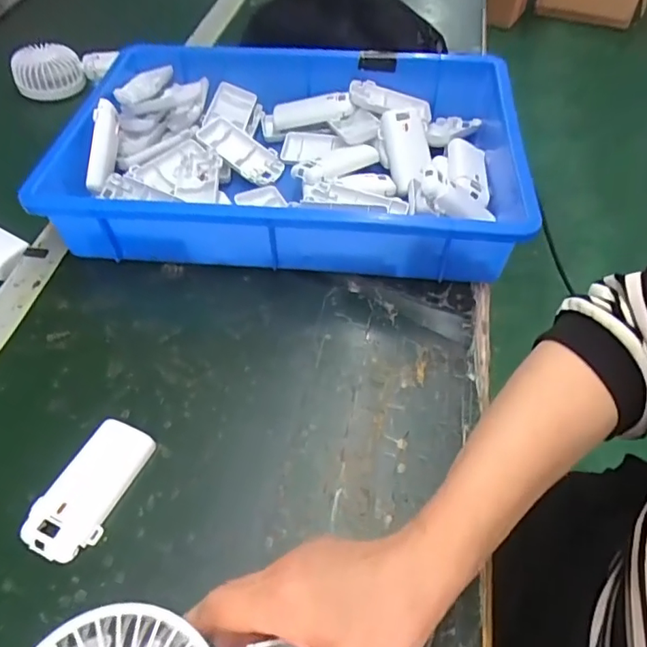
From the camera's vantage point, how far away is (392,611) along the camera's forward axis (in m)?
0.229

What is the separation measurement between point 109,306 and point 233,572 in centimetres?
25.8

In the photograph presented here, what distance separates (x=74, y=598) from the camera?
321 millimetres

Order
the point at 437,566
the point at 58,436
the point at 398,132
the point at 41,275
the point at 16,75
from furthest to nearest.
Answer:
the point at 16,75 → the point at 398,132 → the point at 41,275 → the point at 58,436 → the point at 437,566

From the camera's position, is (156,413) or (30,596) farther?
(156,413)

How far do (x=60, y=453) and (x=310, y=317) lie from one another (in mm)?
218

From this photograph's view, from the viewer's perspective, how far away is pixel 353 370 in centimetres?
42.4

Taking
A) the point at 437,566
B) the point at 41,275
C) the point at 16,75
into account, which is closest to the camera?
the point at 437,566

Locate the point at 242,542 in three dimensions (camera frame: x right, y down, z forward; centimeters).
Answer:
(-5.3, 14.3, 34.3)

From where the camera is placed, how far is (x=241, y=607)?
24.6 centimetres

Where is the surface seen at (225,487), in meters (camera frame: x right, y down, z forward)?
(-0.068, 0.114, 0.364)

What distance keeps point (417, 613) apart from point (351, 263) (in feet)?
1.009

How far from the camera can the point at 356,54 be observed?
1.943 ft

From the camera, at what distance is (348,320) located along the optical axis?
1.500 ft

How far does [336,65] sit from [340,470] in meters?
0.463

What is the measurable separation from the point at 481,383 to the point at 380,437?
96 mm

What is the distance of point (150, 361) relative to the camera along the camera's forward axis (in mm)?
434

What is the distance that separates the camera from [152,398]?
0.413 metres

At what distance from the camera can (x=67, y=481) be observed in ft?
1.162

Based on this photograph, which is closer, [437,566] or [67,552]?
[437,566]

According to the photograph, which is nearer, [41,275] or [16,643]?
[16,643]

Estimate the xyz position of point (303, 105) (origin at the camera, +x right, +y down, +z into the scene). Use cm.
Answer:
(-2.4, -25.7, 61.9)

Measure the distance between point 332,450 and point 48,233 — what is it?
0.356 meters
